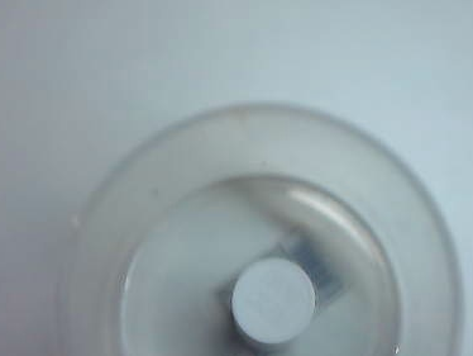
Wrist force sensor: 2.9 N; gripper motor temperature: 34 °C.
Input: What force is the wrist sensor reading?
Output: 2.9 N
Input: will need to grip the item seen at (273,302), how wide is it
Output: 1.3 inches
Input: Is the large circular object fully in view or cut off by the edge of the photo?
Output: It is cut off by the bottom edge of the photo.
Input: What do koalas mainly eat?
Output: Koalas mainly eat eucalyptus leaves.
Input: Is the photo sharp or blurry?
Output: The photo is blurry, with soft edges and little fine detail.
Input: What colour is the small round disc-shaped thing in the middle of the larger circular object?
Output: It is white.
